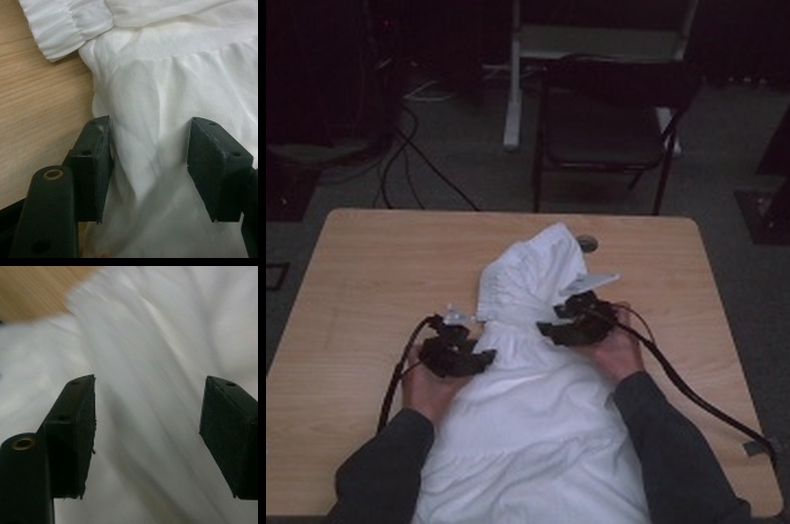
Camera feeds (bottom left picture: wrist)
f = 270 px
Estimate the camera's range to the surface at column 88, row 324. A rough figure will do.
20 cm
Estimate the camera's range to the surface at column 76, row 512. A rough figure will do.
14 cm
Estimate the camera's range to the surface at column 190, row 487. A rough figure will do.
14 cm
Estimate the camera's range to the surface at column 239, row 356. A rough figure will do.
18 cm
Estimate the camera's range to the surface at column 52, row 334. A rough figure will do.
20 cm
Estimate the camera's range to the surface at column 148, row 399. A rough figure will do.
17 cm
